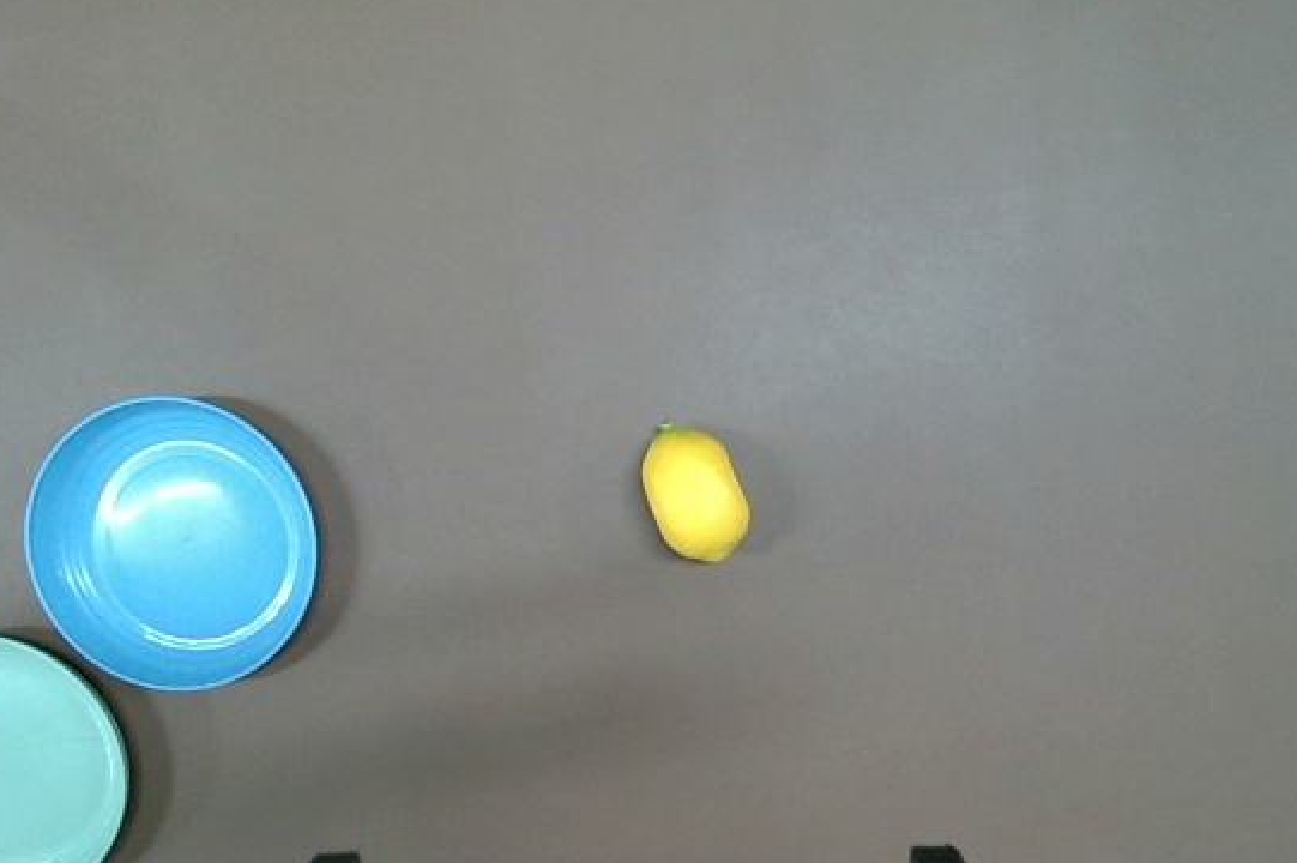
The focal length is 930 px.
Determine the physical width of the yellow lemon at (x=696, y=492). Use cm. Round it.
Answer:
Around 6 cm.
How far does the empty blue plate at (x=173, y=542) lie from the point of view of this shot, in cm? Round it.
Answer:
Around 63 cm.
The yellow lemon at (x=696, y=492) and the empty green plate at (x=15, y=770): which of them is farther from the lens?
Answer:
The empty green plate.
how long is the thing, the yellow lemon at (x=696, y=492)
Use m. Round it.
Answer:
Around 0.09 m.
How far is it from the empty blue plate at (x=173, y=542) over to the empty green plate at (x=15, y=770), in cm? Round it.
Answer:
Around 21 cm.
